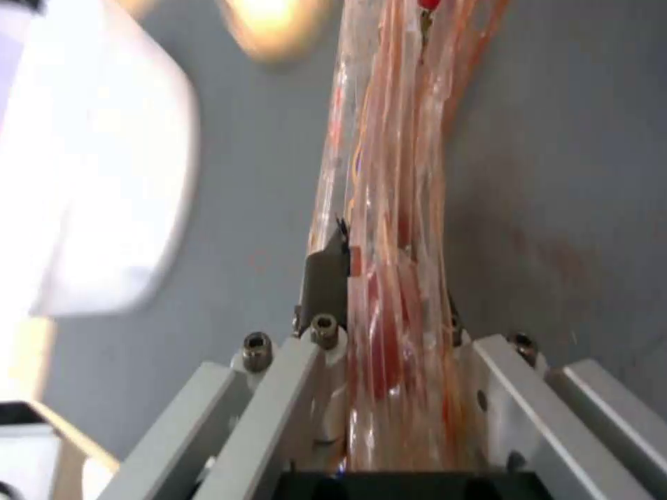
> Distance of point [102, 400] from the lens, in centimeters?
29.1 cm from the camera.
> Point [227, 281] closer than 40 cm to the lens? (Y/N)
Y.
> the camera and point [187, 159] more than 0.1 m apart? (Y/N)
Y.
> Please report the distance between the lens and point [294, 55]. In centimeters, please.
Roughly 20.2 cm.
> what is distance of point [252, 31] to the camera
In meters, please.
Roughly 0.198 m.
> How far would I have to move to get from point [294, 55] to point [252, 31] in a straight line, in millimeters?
The distance is about 26 mm.
